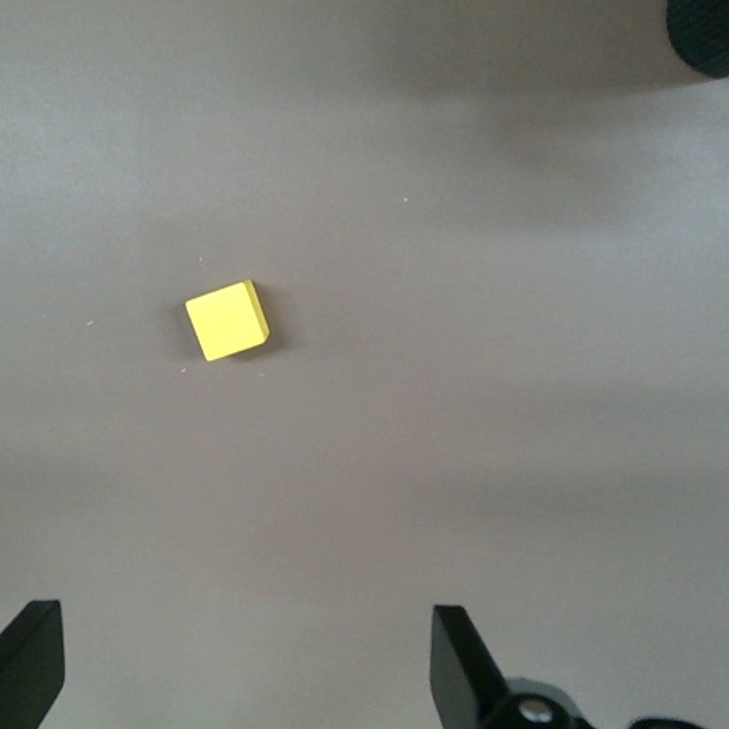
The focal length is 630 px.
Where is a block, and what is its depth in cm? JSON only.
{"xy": [228, 319], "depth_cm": 47.7}
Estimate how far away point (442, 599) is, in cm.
57.2
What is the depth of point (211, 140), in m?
0.494
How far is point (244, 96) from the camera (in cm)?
48.5
